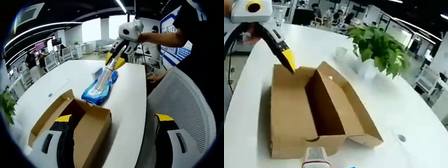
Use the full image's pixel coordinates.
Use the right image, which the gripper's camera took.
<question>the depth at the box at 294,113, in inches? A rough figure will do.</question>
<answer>16 in from the camera.</answer>
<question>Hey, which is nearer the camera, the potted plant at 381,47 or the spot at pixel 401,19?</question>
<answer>The potted plant at 381,47 is nearer the lens.</answer>
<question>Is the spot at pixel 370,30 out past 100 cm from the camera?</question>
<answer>no</answer>
